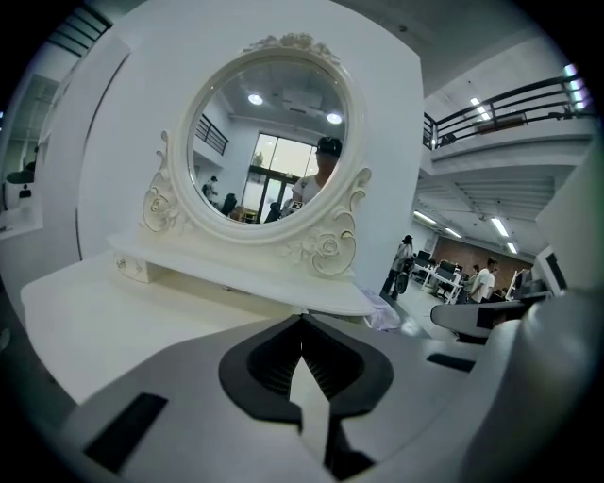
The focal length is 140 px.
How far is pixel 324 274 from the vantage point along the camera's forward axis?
0.389m

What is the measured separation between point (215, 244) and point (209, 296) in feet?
0.450

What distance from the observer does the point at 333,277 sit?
39.8 cm

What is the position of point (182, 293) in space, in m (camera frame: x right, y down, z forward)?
(-0.294, 0.125, 0.286)

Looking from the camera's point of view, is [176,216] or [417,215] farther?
[417,215]

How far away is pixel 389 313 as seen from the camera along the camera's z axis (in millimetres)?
317

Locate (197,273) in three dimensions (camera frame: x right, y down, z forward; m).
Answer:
(-0.213, 0.060, 0.255)

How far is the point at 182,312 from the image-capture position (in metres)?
0.236

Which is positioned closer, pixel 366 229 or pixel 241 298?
pixel 241 298

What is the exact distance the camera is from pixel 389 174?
1.251 feet

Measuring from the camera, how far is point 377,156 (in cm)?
36.4

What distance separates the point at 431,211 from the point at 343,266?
15.797ft

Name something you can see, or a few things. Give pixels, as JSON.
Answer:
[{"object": "mirror", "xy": [268, 141]}]

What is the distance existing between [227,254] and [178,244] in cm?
16.0

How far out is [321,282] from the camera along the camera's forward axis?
0.374 metres

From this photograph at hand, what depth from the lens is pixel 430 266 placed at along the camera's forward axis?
332.5cm

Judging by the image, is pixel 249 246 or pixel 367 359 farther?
pixel 249 246

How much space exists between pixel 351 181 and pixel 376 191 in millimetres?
119
